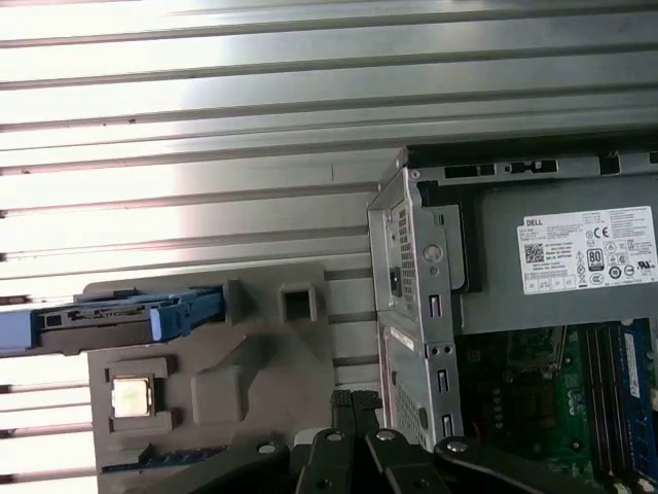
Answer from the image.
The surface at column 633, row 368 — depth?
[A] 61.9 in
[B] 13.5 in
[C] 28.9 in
B

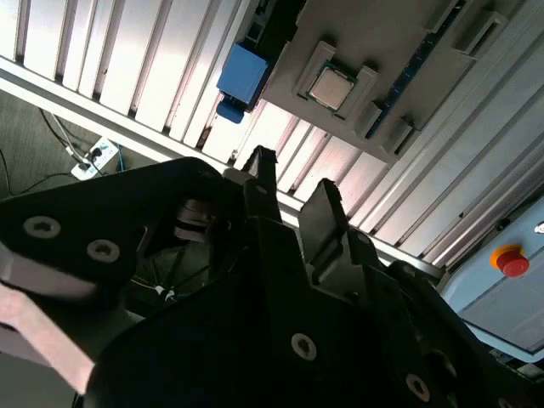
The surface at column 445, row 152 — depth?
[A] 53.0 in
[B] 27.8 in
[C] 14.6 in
C

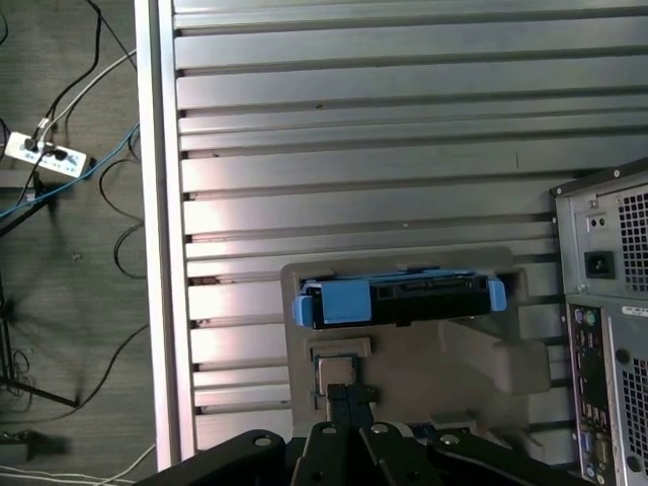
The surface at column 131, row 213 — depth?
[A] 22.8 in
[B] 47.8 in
B

